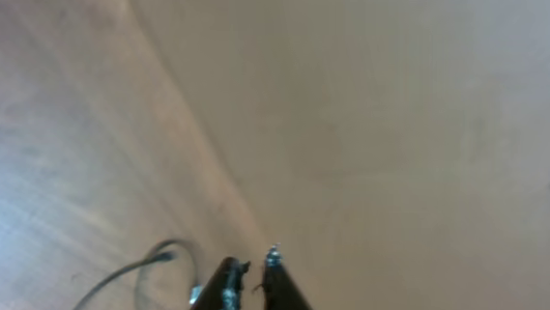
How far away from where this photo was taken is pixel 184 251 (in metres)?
0.547

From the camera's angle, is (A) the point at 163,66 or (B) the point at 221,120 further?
(B) the point at 221,120

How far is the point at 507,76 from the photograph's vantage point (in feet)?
1.365

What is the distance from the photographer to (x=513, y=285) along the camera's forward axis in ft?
2.112

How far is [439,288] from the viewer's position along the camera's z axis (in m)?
0.722

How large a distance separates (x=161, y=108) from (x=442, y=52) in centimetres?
40.6

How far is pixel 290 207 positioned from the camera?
0.703 m

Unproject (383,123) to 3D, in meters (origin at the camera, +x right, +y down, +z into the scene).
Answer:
(0.161, -0.046, 0.510)

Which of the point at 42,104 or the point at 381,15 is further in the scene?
the point at 381,15

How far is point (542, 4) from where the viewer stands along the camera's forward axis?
362 millimetres

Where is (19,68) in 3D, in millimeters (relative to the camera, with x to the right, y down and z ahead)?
(-282, -95, 353)

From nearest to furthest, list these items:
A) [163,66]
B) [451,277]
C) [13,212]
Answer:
[13,212] < [163,66] < [451,277]

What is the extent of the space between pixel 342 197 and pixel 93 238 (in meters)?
0.420

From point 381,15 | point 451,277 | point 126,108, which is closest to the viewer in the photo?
point 381,15

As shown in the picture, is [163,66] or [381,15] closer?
[381,15]

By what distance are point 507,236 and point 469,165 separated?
167 mm

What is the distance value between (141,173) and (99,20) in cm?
22.0

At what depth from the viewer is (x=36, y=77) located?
368mm

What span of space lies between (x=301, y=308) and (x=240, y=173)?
0.621 metres

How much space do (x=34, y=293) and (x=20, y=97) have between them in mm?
213

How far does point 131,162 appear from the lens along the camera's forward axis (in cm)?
47.1

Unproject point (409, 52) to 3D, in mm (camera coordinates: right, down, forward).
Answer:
(169, -129, 432)

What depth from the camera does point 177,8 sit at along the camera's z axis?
487 millimetres
